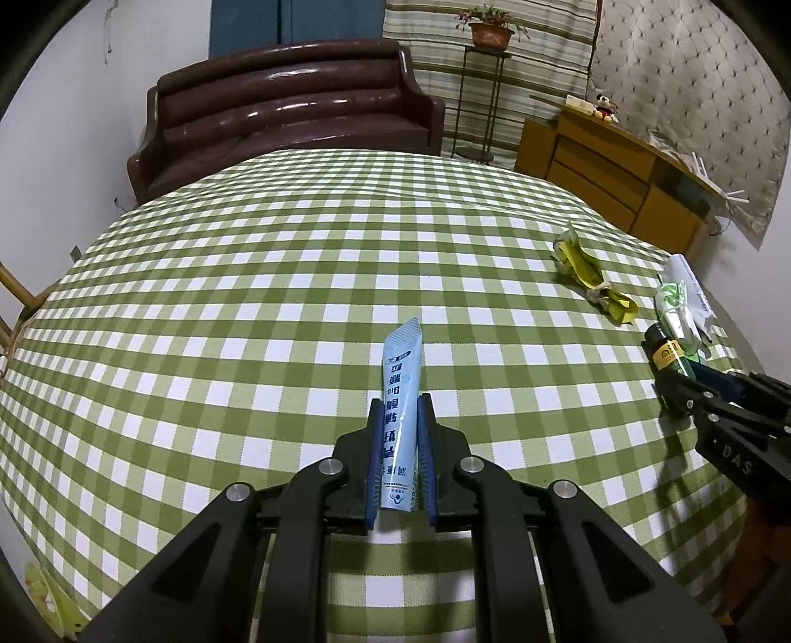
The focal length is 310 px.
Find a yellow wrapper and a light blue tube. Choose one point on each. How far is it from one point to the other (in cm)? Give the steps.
Yellow wrapper: pixel (578, 264), depth ≈ 18.5 cm
Light blue tube: pixel (402, 358), depth ≈ 12.8 cm
Offset in the image plane ≈ 13.8 cm
Depth offset = 18.5 - 12.8 = 5.7 cm
Total distance = sqrt(offset in the image plane^2 + depth offset^2) = sqrt(13.8^2 + 5.7^2) = 14.9 cm
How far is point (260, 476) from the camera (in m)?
0.107
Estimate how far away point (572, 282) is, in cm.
20.1
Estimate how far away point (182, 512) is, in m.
0.089
